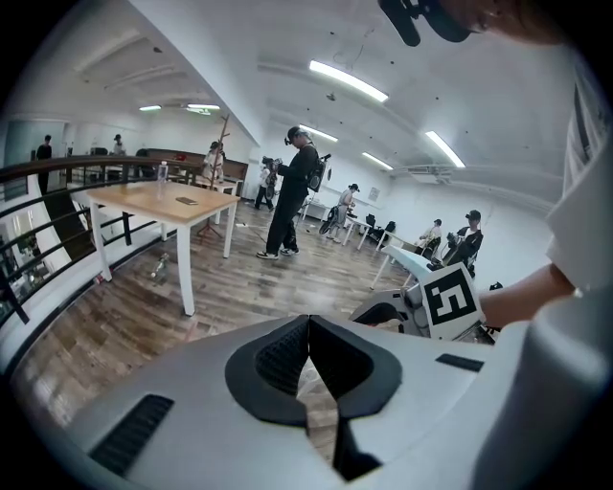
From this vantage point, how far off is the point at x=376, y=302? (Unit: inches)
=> Around 8.6 in.
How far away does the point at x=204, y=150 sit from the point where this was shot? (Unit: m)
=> Around 4.179 m.
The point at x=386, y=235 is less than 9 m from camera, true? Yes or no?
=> Yes.
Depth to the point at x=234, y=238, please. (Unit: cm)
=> Around 218.0 cm.
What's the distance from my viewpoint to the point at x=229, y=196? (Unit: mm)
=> Around 1360 mm.
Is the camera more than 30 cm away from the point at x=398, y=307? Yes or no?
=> No.
